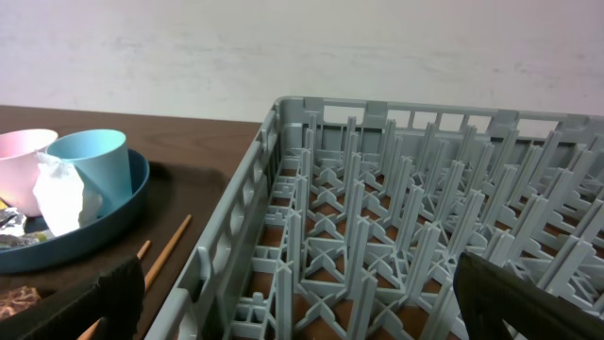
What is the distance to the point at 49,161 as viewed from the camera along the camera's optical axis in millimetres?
303

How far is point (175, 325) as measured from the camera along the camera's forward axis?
0.15 m

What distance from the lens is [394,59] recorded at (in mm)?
545

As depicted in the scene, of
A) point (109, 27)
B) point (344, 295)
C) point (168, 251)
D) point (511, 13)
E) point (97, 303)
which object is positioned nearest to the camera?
point (97, 303)

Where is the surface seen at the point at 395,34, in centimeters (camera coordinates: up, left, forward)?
(23.0, -16.7, 52.5)

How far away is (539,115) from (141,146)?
62.3 centimetres

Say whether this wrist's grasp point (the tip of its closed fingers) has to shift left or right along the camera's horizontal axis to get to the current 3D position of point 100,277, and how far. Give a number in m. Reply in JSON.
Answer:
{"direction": "left", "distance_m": 0.049}

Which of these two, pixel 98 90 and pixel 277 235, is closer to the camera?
pixel 277 235

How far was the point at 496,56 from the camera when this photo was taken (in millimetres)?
525

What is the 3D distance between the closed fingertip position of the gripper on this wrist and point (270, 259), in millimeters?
222

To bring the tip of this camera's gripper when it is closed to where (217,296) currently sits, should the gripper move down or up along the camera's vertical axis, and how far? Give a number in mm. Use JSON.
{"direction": "down", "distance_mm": 54}

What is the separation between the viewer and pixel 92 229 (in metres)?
0.28

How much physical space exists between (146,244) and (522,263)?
1.247ft

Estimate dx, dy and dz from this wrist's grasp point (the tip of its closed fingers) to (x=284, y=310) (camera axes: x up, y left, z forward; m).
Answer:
(-0.063, 0.010, 0.115)

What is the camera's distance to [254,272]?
295 mm

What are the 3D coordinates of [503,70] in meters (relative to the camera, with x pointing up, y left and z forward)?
(0.173, -0.360, 0.535)

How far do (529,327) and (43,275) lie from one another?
370 mm

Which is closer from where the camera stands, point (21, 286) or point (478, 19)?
point (21, 286)

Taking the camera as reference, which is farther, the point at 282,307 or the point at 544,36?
the point at 544,36

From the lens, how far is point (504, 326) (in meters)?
0.07

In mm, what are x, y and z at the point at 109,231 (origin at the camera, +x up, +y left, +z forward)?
(-64, 191, 306)

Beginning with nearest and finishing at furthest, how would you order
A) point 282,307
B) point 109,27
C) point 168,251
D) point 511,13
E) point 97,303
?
point 97,303
point 282,307
point 168,251
point 511,13
point 109,27

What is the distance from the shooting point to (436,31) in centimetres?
51.7

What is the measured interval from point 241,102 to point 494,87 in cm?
47.5

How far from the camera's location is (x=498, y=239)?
230 millimetres

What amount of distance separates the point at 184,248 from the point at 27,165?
0.608 feet

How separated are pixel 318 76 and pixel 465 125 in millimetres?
266
